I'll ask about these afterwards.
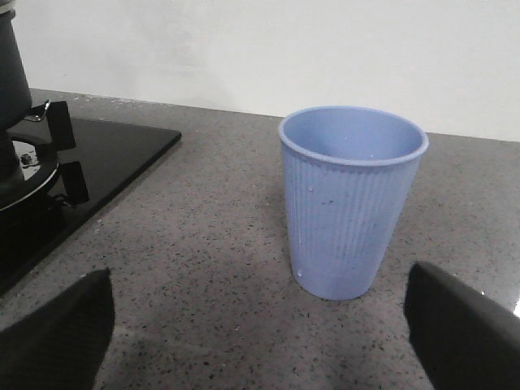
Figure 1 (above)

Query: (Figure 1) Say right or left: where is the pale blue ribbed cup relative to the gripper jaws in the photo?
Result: Right.
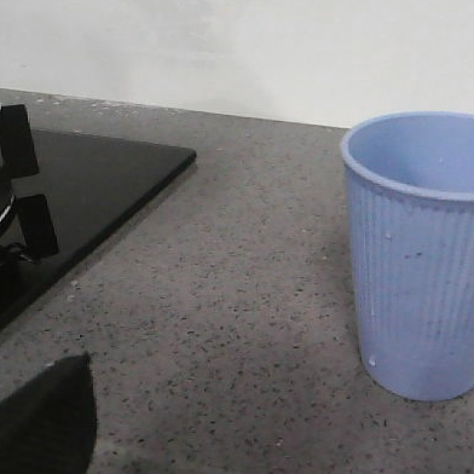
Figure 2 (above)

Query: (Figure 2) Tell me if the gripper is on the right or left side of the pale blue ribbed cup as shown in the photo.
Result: Left.
